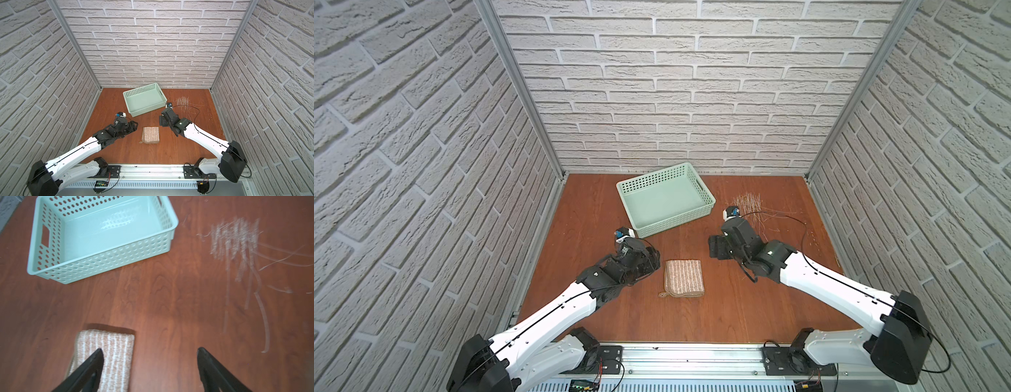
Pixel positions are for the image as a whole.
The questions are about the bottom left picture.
* **axial distance tip to the mint-green perforated basket located at (105, 265):** 217 mm
* **axial distance tip to the dishcloth located at (110, 345):** 105 mm
* **end effector lateral offset to the dishcloth located at (110, 345):** 95 mm left
* **the mint-green perforated basket located at (105, 265) vert. offset from the tool axis, wrist cam:** 21 mm up
* **the mint-green perforated basket located at (105, 265) sideways correction:** 124 mm left
